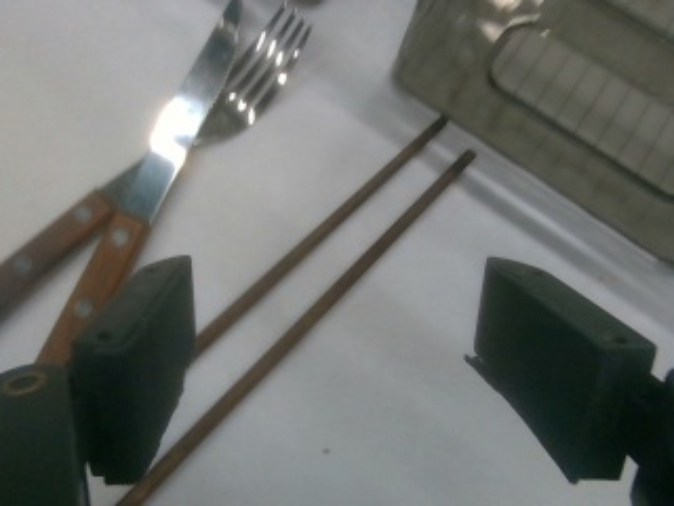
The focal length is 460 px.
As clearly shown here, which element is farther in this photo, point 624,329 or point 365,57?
point 365,57

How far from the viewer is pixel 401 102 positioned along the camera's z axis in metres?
0.202

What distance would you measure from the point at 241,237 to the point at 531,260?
117mm

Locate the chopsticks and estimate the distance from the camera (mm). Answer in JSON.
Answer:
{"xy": [329, 292], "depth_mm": 175}

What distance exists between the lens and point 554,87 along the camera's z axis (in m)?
0.159

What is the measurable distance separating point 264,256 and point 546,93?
115 millimetres

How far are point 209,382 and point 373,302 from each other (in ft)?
0.222

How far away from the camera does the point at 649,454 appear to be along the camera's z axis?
6.7 centimetres

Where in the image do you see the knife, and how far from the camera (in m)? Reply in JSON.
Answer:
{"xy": [165, 135], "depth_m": 0.178}

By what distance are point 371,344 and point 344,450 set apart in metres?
0.038

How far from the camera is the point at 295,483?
0.157m

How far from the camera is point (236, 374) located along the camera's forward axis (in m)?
0.163

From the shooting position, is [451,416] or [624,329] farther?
[451,416]

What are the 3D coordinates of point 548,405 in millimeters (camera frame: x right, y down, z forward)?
(36, 26, 81)

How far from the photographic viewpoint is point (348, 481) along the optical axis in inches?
6.28

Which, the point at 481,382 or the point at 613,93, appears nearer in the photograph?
the point at 613,93

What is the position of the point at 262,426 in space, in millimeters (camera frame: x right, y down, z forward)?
(-27, 61, 160)

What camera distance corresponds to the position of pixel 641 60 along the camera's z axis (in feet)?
0.445

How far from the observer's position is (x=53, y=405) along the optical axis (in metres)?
0.056
